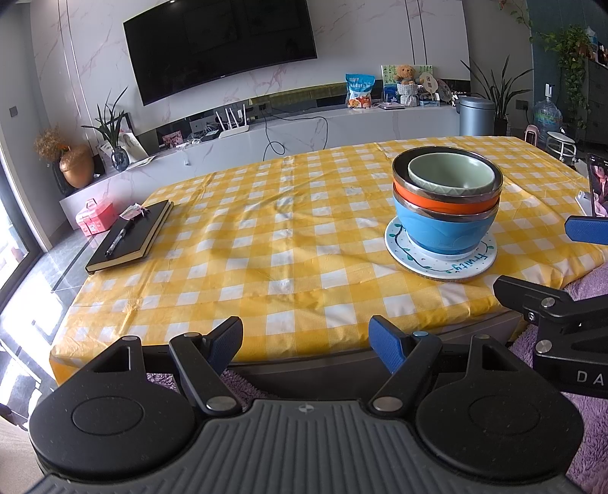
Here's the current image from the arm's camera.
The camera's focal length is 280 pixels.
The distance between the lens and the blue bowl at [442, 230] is 26.7 centimetres.
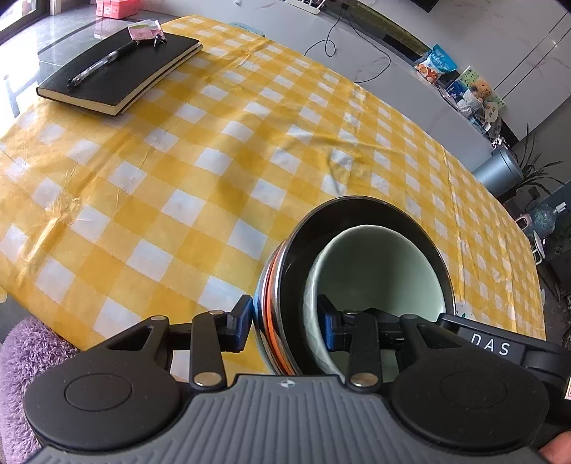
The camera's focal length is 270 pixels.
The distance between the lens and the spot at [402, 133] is 46.6 centimetres.
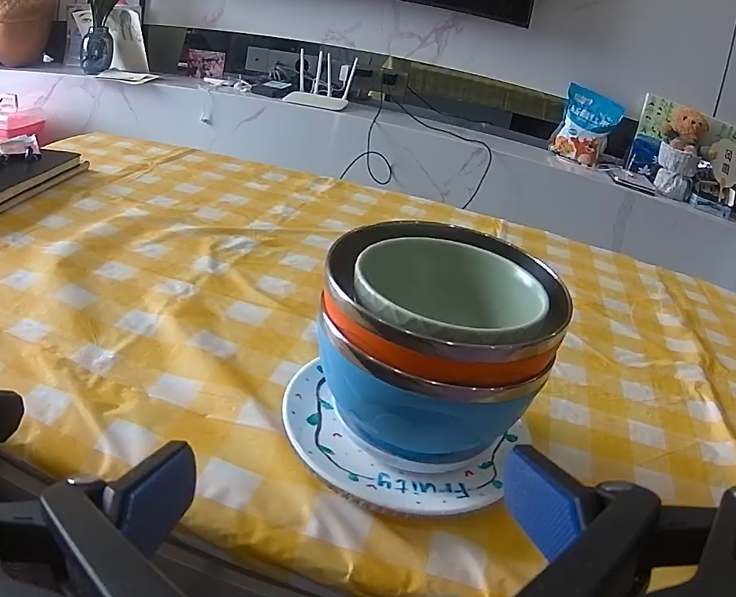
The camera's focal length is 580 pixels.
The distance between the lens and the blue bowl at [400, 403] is 27.7 centimetres.
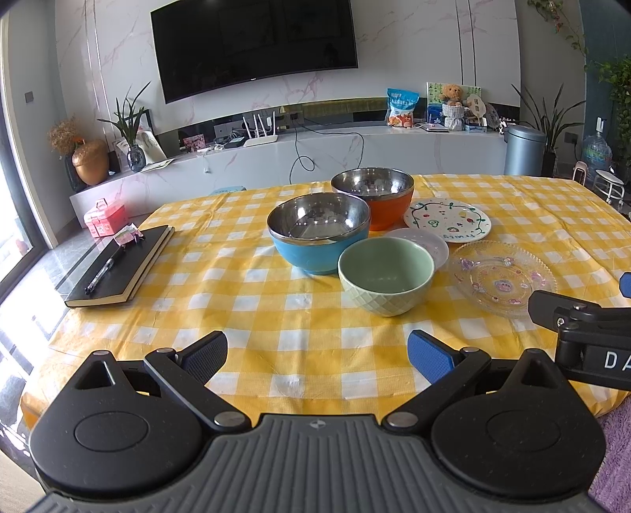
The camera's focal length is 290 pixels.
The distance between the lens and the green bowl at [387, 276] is 33.8 centimetres.
